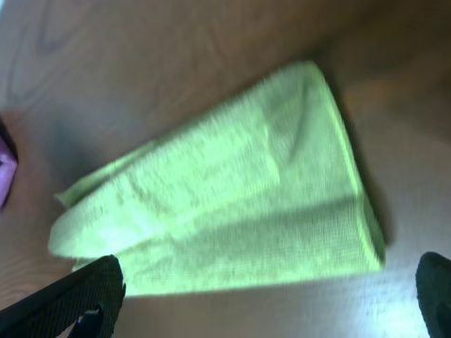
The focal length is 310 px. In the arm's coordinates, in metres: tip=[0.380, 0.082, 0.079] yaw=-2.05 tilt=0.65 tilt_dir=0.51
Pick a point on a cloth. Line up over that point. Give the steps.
Cloth: pixel (230, 207)
Going straight down, the gripper lands at: (346, 221)
Gap right in the image ~ -0.080 m
Gap up in the image ~ -0.002 m
Image right, in the arm's axes = (cos(yaw), sin(yaw)) = (cos(-2.05), sin(-2.05)) = (-0.461, -0.887)
Image up, in the arm's axes = (-sin(yaw), cos(yaw)) = (0.887, -0.461)
Move = gap right * image right + gap up * image up = -0.080 * (-0.461, -0.887) + (-0.002) * (0.887, -0.461) = (0.035, 0.072) m
Goal = tip + move = (0.380, 0.082) + (0.035, 0.072) = (0.415, 0.154) m
Length of the move = sqrt(0.035**2 + 0.072**2) = 0.080 m
Lined up to begin with (within 0.02 m)? 0.080 >= 0.02, so no
